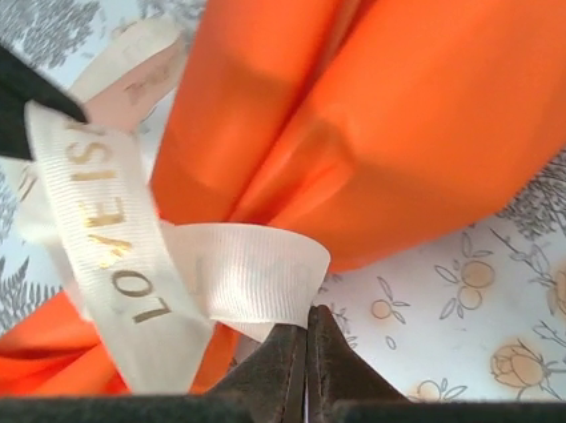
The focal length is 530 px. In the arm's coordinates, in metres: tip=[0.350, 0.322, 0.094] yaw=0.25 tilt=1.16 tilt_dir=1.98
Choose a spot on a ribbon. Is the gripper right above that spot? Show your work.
Ribbon: at (247, 270)
Going straight down, the gripper lands at: (309, 315)
Offset right in the picture ≈ -0.006 m
Offset up in the picture ≈ 0.008 m
Picture right, in the arm's axes = (cos(yaw), sin(yaw)) = (cos(0.25), sin(0.25)) = (0.969, 0.247)
Picture up, in the arm's axes = (-sin(yaw), cos(yaw)) = (-0.247, 0.969)
Move = offset right · picture right + offset up · picture up = -0.006 · (0.969, 0.247) + 0.008 · (-0.247, 0.969) = (-0.008, 0.006) m
New position = tip + move = (0.350, 0.322) + (-0.008, 0.006) = (0.342, 0.328) m
Distance to move = √((-0.008)² + 0.006²) = 0.010 m
Lined up (within 0.02 m)? 0.010 < 0.02, so yes
